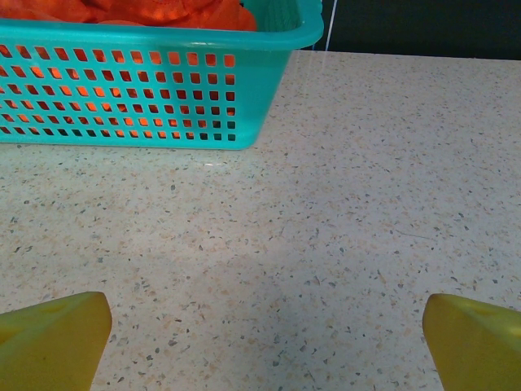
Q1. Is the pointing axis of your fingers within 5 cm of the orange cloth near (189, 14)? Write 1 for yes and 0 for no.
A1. 0

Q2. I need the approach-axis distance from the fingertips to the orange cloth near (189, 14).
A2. Roughly 0.249 m ahead of the tips.

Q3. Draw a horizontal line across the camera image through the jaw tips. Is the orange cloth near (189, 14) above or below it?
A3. The orange cloth near (189, 14) appears above the jaw tips in the camera image.

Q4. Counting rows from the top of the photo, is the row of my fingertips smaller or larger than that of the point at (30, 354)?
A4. The row number is smaller for the fingertips.

